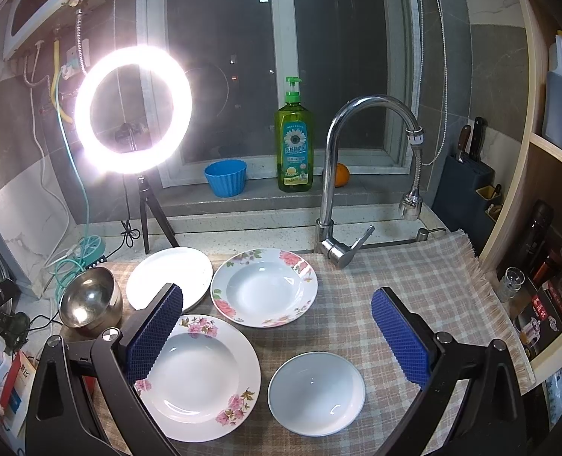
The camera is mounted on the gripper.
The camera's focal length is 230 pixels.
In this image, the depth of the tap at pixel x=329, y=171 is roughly 38 cm.
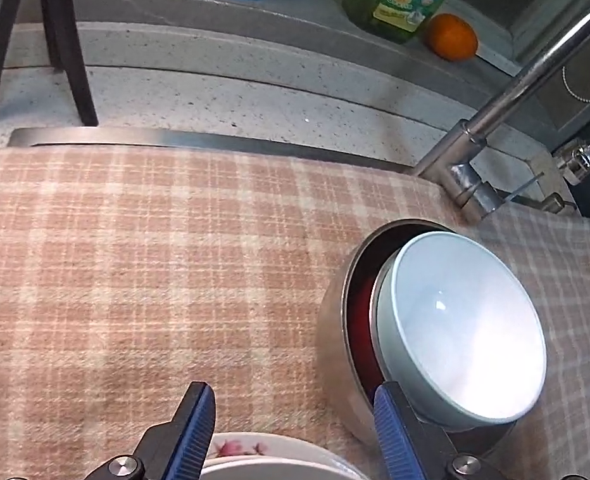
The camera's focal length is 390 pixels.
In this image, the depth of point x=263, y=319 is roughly 24 cm.
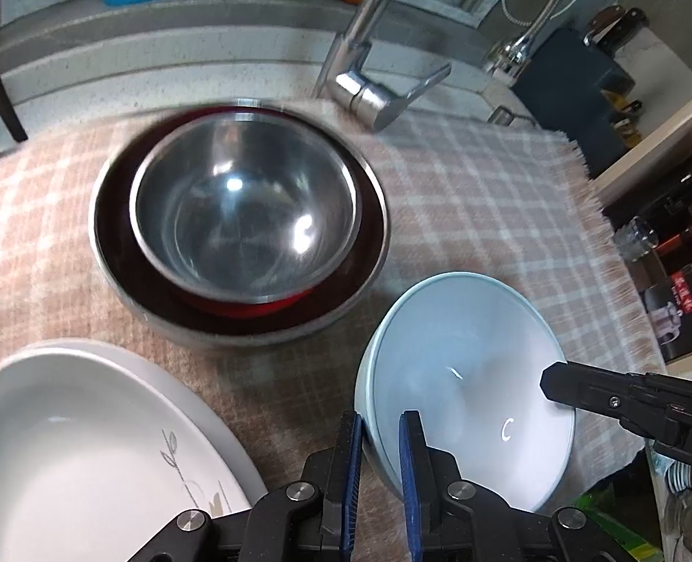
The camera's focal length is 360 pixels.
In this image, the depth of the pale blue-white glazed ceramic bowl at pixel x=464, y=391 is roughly 16 cm.
